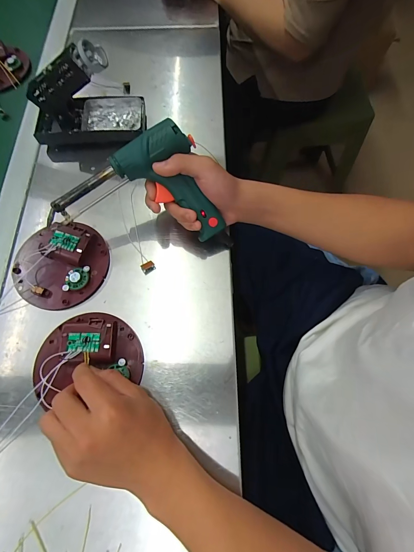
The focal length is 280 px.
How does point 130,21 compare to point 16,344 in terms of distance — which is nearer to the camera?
point 16,344

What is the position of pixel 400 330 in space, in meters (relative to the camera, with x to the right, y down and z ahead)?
(0.186, 0.053, 0.265)

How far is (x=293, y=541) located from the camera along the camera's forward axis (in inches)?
9.68

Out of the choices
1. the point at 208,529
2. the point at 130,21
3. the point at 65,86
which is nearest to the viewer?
the point at 208,529

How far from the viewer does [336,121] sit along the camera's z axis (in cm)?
84.0

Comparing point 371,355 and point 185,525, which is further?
point 371,355

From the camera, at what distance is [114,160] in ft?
1.026

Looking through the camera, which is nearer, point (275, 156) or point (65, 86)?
point (65, 86)

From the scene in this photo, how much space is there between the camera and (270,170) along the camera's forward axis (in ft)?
4.810

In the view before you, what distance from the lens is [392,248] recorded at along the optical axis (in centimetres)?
34.4

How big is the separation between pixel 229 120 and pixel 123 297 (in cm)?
73.8

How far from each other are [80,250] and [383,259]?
15.53 inches

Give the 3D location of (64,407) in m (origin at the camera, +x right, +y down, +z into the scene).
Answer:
(-0.128, 0.118, 0.248)

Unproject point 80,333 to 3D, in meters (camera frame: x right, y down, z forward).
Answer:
(-0.143, 0.066, 0.314)

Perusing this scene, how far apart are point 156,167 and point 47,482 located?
353mm

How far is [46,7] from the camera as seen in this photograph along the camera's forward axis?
1226mm

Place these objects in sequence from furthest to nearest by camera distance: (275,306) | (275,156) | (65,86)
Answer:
(275,156), (275,306), (65,86)

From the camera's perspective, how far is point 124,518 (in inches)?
10.82

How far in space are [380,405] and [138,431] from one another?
0.208 m

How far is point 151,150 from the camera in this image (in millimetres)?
309

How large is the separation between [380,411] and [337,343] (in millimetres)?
155

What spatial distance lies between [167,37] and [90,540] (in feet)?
2.730

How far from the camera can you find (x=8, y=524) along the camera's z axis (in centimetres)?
27.3
